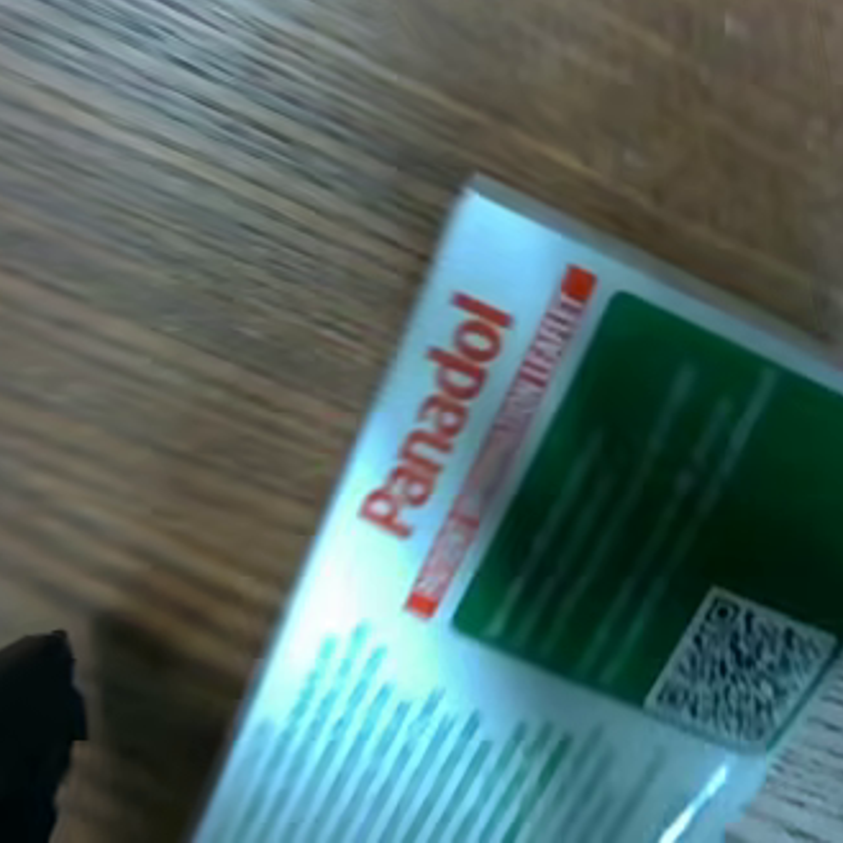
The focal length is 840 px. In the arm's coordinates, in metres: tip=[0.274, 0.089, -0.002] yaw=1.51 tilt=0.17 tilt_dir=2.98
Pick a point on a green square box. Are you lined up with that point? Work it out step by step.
Green square box: at (721, 482)
Spot straight below the gripper: (472, 678)
Error right in the picture ≈ 0.021 m
Error up in the picture ≈ 0.031 m
Picture right, in the arm's axes = (cos(yaw), sin(yaw)) = (cos(1.51), sin(1.51)) = (0.061, 0.998)
Picture up, in the arm's axes = (-sin(yaw), cos(yaw)) = (-0.998, 0.061)
Move = error right × picture right + error up × picture up = 0.021 × (0.061, 0.998) + 0.031 × (-0.998, 0.061) = (-0.030, 0.023) m
Target = tip + move = (0.274, 0.089) + (-0.030, 0.023) = (0.244, 0.112) m
Length of the move = √((-0.030)² + 0.023²) = 0.038 m
Lined up (within 0.02 m)? 0.038 ≥ 0.02, so no
